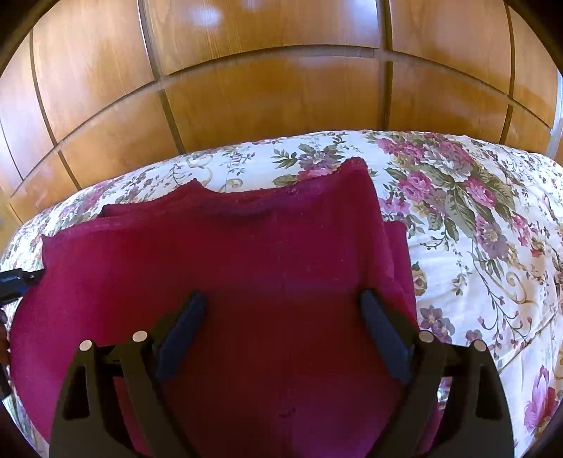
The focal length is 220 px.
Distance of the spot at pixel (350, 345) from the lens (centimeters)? 9.7cm
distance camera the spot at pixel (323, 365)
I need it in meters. 0.092m
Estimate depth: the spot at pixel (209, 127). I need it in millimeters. 345mm
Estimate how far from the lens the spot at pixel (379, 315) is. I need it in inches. 3.4in
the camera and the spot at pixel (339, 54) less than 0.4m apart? yes
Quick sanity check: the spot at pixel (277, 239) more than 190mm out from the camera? no
